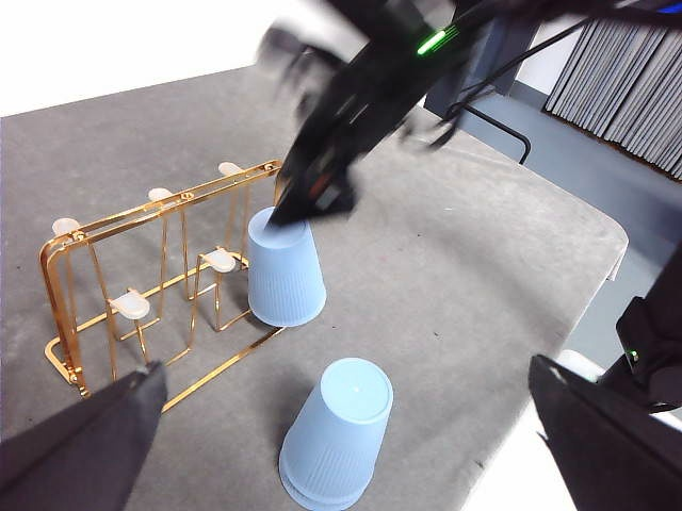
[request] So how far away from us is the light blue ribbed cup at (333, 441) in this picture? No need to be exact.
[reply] Around 37 centimetres
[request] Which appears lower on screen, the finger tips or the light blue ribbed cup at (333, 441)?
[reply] The light blue ribbed cup at (333, 441)
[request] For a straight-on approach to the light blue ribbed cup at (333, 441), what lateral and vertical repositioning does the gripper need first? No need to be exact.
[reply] Left: 1 centimetre, then down: 19 centimetres
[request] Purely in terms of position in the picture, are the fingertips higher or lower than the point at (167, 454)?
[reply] Higher
